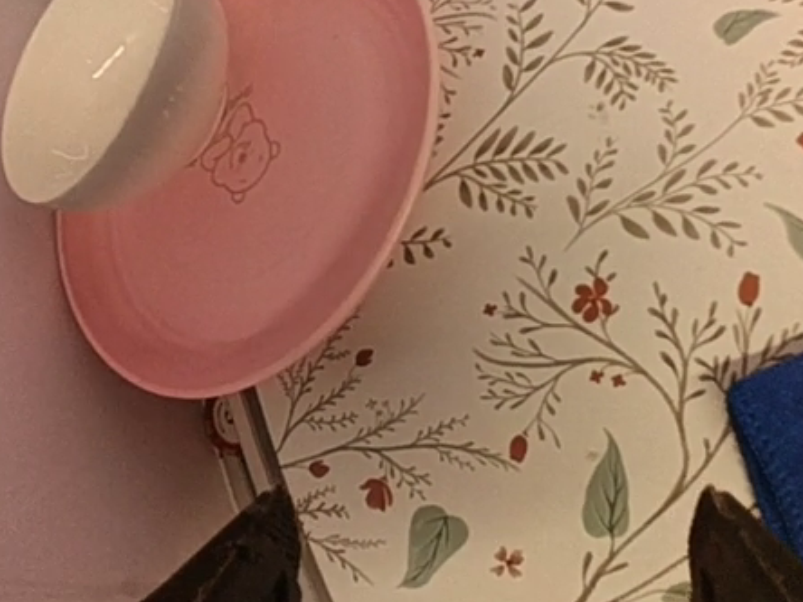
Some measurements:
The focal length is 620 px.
Q1. If the goal is to get the white bowl at pixel x=82, y=69 nearer the photo's vertical midline, should I tap its right or left side?
A1. left

Q2. To spot the white bowl at pixel x=82, y=69 near the end of an edge-to-edge sweep of the photo, should the sweep begin at the left or right edge?
A2. right

